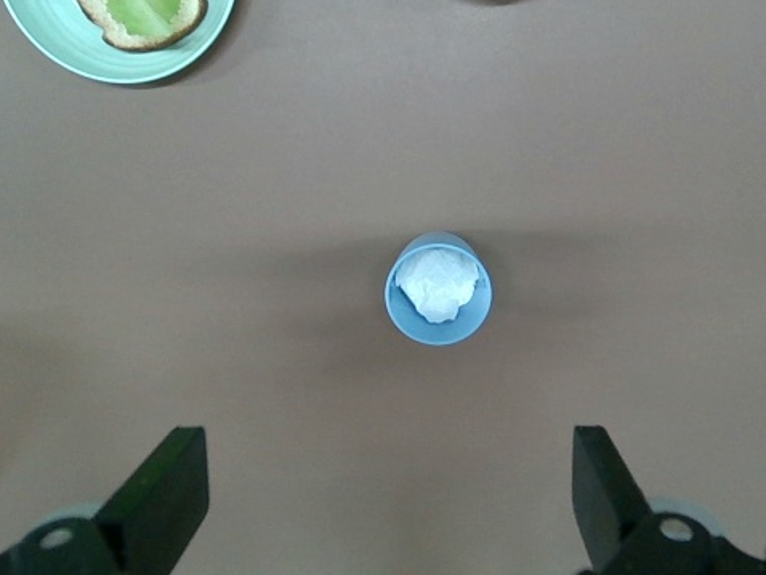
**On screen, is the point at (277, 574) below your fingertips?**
yes

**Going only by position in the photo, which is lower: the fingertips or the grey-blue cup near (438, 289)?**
the fingertips

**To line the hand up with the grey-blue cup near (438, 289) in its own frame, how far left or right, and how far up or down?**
right by 1.5 cm, down by 3.7 cm

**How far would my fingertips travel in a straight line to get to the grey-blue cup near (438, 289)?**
34.9 cm

